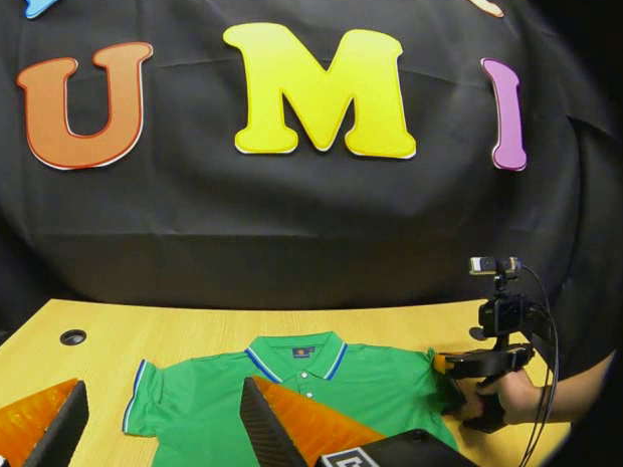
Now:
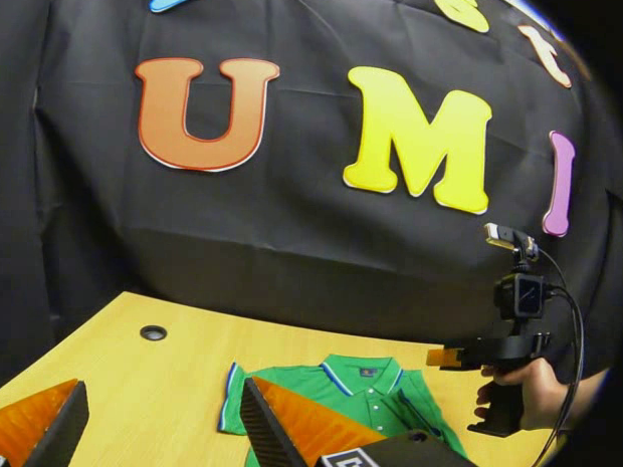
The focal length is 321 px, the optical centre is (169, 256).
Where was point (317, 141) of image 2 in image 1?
[201, 112]
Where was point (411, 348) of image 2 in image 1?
[357, 317]
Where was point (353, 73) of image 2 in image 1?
[228, 34]
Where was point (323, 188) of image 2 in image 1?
[217, 160]
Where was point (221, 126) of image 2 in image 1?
[102, 117]
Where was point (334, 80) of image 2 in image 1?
[210, 46]
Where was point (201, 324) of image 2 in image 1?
[121, 322]
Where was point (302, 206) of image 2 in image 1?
[198, 184]
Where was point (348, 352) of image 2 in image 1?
[280, 331]
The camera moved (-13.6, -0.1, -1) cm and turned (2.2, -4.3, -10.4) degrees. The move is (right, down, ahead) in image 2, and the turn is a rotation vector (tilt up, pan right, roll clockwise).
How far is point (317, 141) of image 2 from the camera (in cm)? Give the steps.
Match in image 1: (201, 112)
Lens distortion: too large to triangulate
Estimated depth: about 52.2 cm
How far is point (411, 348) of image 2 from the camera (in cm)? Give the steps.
Match in image 1: (357, 317)
Lens distortion: too large to triangulate
Estimated depth: about 50.6 cm
